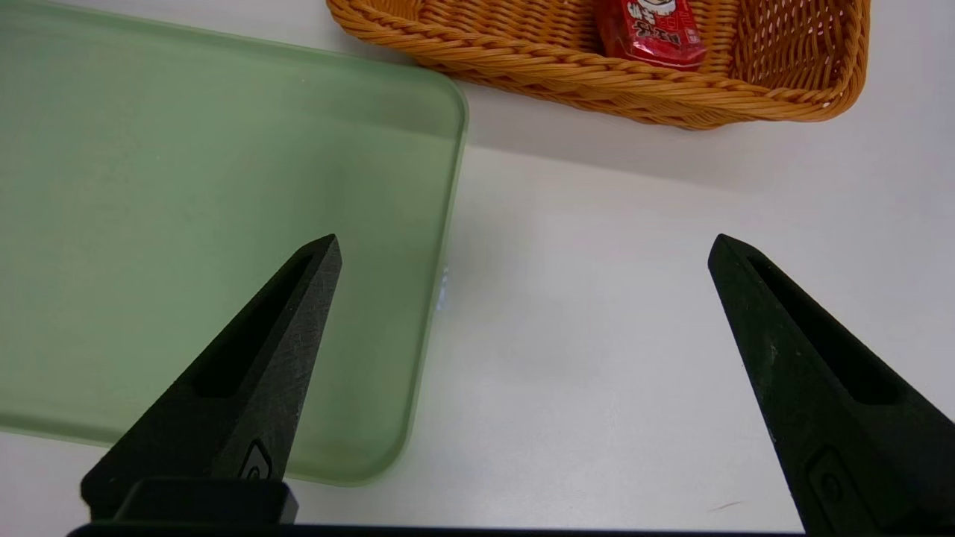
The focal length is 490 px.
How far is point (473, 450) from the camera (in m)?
0.291
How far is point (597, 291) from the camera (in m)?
0.315
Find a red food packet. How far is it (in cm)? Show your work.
Location: (656, 30)
Endpoints: (600, 35), (699, 35)
Apparent span = 699 - 600 = 99 px
True span ≈ 5.8 cm
Depth = focal length * true span / apparent span = 490 * 5.8 / 99 = 28.7 cm
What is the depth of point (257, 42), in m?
0.330
